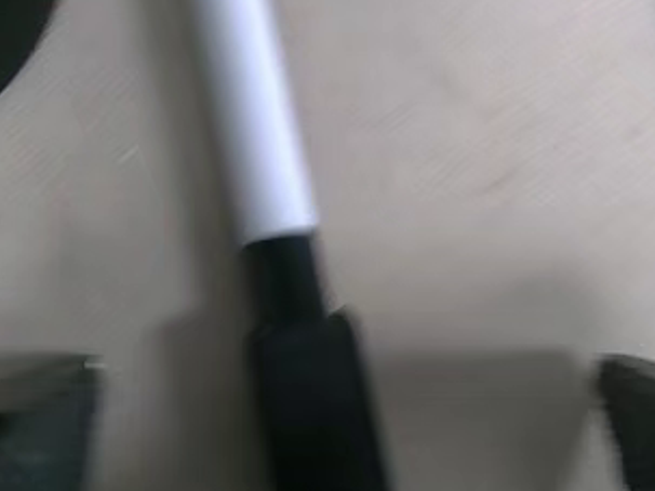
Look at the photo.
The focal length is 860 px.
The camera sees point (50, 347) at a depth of 98mm.
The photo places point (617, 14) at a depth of 115mm.
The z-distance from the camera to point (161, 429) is 97mm.
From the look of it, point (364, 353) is 101mm from the camera.
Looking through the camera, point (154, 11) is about 107mm away.
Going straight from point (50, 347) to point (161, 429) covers 16mm.
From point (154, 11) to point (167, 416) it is 50mm.
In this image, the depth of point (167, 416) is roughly 97mm.
